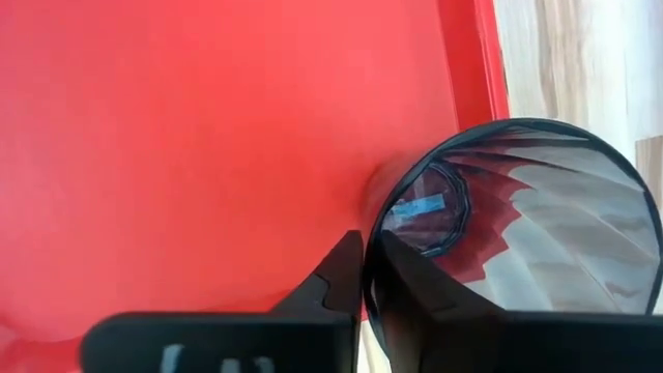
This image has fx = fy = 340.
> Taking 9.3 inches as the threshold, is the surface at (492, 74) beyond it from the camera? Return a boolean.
false
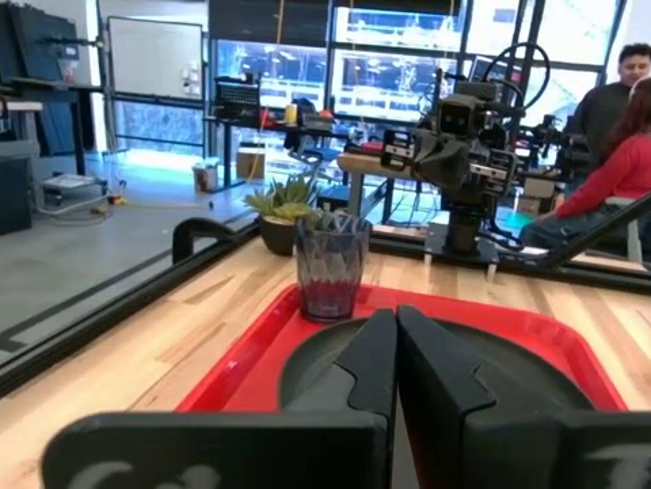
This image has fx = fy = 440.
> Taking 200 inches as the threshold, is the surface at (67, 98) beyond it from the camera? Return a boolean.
false
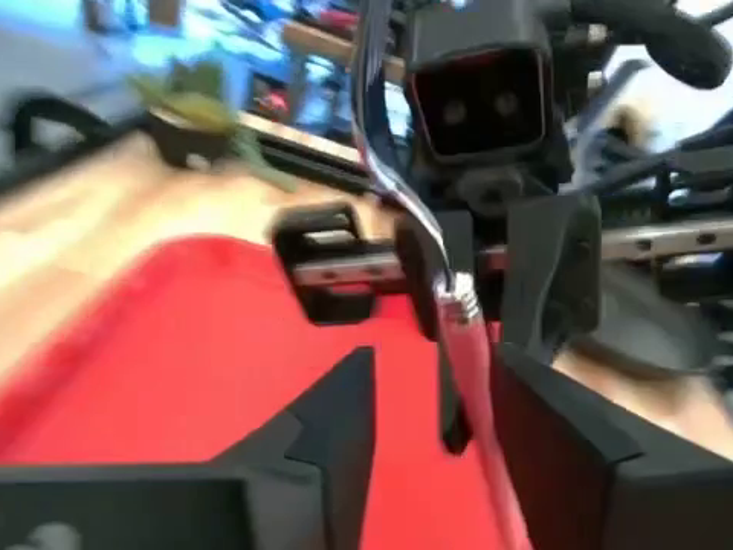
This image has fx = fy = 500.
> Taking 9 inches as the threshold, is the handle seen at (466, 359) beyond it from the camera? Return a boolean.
false
